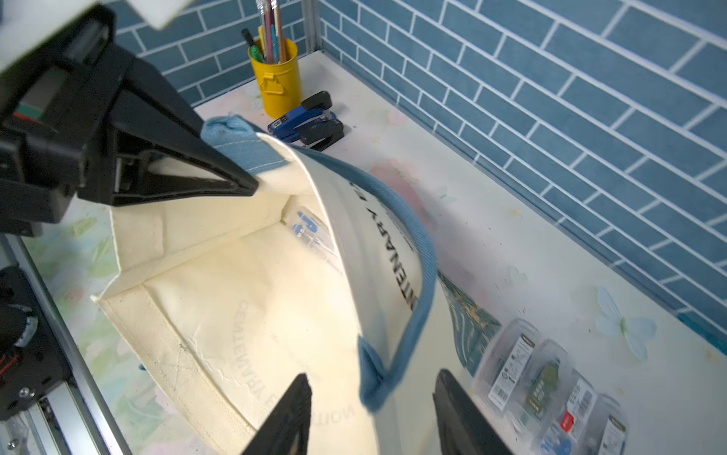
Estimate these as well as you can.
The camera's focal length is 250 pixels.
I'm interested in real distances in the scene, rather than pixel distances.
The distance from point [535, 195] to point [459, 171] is 17.0 centimetres.
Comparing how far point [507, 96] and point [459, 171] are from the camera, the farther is point [459, 171].
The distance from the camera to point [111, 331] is 37.1 centimetres.
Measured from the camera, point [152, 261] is 22.4 centimetres away.
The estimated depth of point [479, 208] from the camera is 53.8 centimetres.
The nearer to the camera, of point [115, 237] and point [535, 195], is point [115, 237].
